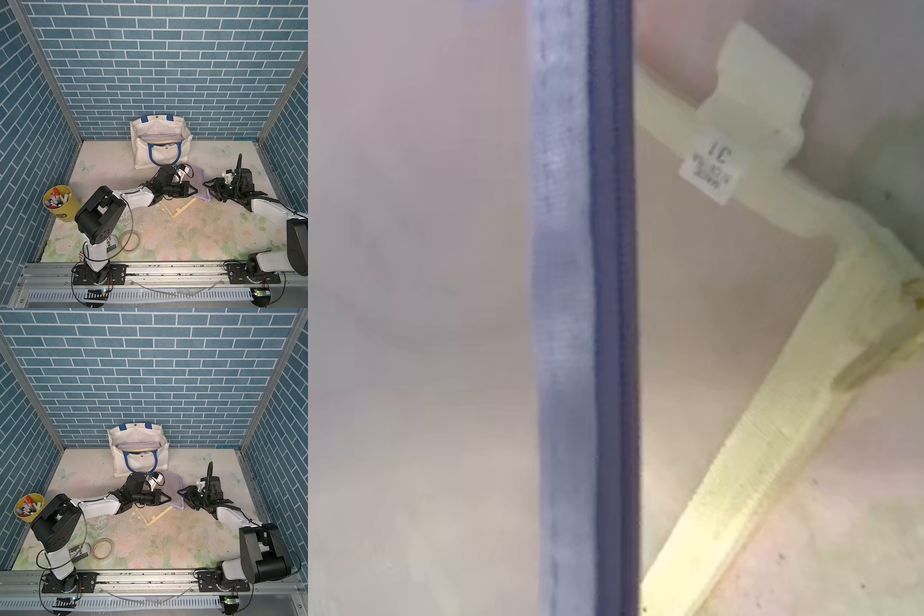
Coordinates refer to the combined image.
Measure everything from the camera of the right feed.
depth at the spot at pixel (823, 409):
171 millimeters
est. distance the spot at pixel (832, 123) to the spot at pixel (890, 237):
23 millimeters
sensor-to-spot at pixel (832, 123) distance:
156 millimeters
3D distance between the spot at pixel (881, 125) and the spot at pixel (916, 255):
23 millimeters
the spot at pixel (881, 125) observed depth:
150 millimeters
